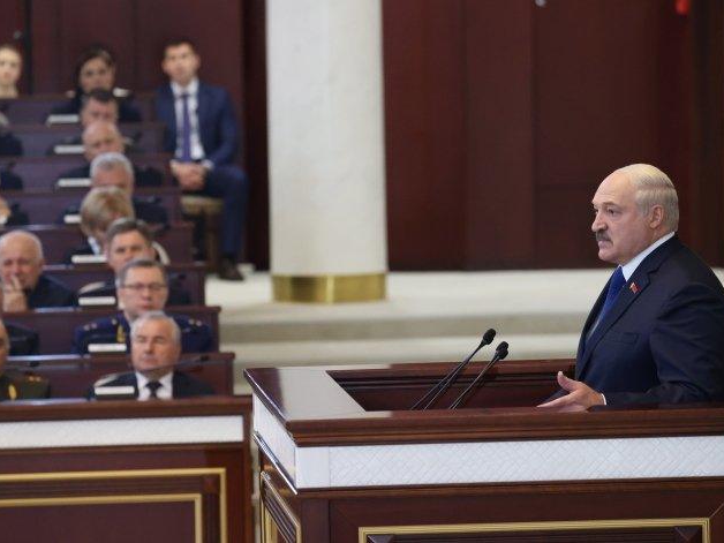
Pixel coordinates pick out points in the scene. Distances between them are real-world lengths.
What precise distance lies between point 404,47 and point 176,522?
1380 cm

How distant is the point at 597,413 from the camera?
18.5 feet

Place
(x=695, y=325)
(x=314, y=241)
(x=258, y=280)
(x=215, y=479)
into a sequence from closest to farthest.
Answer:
1. (x=695, y=325)
2. (x=215, y=479)
3. (x=314, y=241)
4. (x=258, y=280)

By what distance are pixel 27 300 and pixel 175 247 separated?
222 centimetres

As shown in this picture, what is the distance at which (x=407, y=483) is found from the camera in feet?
18.4

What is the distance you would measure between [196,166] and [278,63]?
2.49 m

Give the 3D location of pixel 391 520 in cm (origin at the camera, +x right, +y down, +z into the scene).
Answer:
(5, 42, 561)

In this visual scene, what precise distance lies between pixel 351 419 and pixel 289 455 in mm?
204

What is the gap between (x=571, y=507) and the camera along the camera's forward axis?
5656mm

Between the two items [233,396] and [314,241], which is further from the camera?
[314,241]

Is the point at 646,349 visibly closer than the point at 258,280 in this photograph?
Yes

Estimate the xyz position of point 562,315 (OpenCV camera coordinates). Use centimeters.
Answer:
(98, 22, 1648)

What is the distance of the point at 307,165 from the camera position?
17922 millimetres

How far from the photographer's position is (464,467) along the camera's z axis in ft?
18.4

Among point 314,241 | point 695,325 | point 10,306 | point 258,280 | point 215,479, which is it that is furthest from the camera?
point 258,280

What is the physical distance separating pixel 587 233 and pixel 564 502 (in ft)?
56.2

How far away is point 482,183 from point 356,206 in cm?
480

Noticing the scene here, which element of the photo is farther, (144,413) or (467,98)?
(467,98)

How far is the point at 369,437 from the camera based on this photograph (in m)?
5.54

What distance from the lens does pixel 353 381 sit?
6.75 meters

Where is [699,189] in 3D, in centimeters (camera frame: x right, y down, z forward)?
(224, -54, 2229)

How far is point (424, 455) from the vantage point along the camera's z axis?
221 inches

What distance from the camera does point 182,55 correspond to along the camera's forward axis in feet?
68.9
